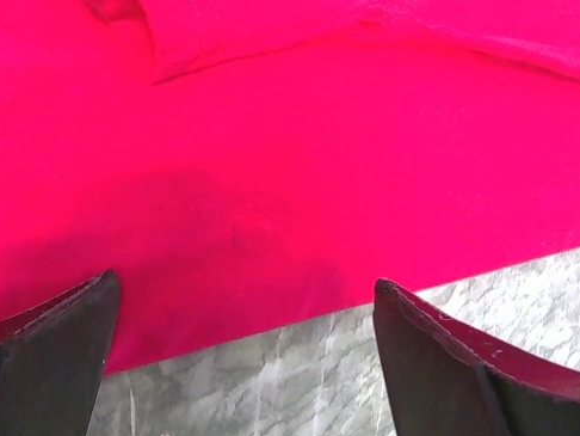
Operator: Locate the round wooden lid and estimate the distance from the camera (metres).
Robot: I can't see the round wooden lid here.
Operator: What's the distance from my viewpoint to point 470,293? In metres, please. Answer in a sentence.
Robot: Point 470,293 appears at a camera distance of 0.241 m.
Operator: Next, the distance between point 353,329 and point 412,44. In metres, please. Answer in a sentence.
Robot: Taking depth into account, point 353,329 and point 412,44 are 0.128 m apart.
